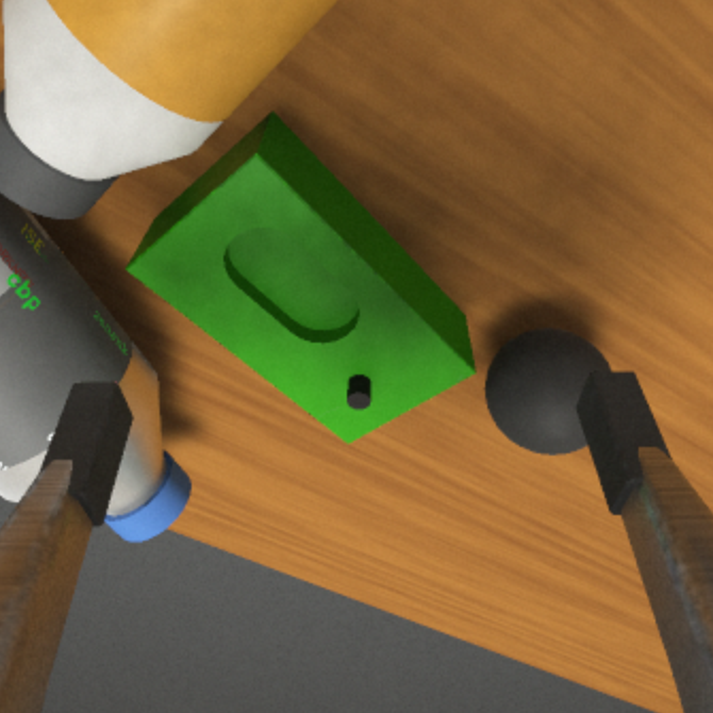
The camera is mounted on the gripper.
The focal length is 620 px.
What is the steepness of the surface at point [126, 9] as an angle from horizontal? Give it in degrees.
6
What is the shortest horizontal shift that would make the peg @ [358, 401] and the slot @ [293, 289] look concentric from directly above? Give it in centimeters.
3.8
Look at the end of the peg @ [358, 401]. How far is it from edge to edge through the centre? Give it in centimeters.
0.7
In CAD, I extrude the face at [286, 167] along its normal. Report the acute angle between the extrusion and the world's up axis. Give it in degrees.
89
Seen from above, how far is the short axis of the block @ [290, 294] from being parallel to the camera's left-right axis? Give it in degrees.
42
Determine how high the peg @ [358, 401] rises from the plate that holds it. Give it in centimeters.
0.8
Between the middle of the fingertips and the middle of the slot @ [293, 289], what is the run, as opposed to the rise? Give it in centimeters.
1.8
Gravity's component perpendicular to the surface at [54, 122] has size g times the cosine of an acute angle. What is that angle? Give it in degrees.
26
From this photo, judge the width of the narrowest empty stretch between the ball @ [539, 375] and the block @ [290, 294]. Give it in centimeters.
0.9
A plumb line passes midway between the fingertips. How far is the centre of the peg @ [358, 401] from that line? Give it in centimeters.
3.5
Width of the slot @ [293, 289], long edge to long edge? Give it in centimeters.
2.2
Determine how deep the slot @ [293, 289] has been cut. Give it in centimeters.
0.6
